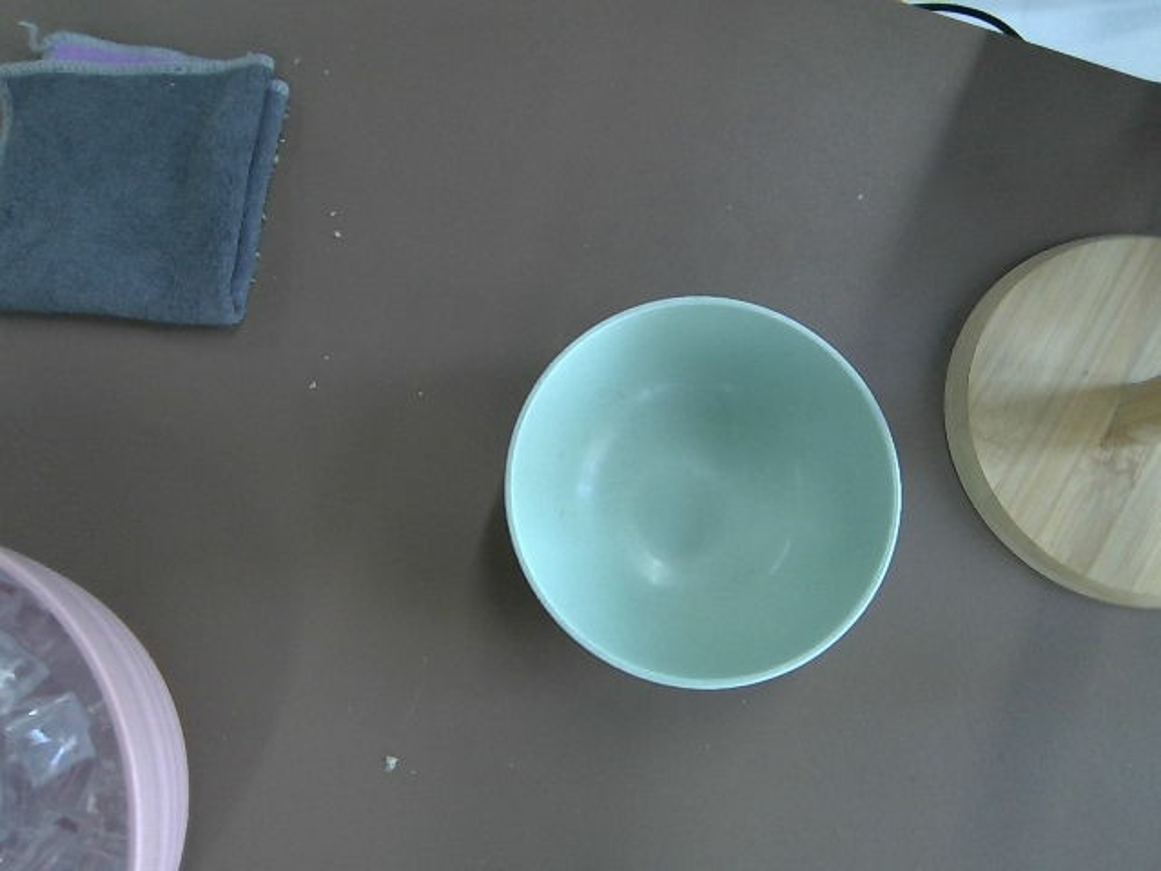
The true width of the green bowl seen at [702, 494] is 13.4 cm.
